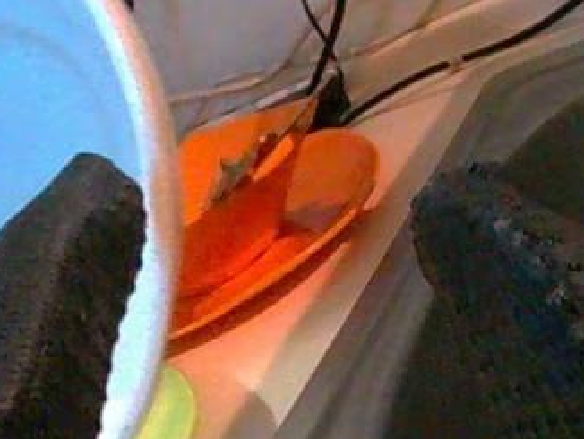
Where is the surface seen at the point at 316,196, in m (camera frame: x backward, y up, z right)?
(-0.438, 0.015, 0.014)

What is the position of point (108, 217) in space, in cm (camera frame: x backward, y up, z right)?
(-8.5, 0.0, -2.2)

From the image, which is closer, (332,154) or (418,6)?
(332,154)

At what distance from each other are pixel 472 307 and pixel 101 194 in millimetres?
48

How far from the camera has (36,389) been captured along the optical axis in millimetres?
63

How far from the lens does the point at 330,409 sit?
0.274m

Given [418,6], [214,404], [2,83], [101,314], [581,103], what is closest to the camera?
[101,314]

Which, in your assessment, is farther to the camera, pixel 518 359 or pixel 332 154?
pixel 332 154

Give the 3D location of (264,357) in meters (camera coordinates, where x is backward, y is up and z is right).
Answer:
(-0.338, -0.063, -0.014)

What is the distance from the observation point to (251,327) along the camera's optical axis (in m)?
0.372

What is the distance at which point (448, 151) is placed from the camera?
0.418m

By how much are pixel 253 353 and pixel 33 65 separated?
0.205 metres

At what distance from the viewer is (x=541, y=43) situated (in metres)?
0.470

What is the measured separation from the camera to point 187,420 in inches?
11.39

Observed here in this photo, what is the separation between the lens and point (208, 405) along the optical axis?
1.078 ft

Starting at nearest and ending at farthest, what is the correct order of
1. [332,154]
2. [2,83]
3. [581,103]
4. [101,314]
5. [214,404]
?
[101,314], [2,83], [214,404], [581,103], [332,154]

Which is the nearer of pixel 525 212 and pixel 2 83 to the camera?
pixel 525 212

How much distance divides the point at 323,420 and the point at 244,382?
0.067m

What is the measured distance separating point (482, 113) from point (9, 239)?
0.389m

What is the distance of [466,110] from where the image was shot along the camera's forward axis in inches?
17.83

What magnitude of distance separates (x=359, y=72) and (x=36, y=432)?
20.90 inches

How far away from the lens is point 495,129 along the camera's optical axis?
40.9 cm

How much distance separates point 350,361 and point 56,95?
0.169 meters
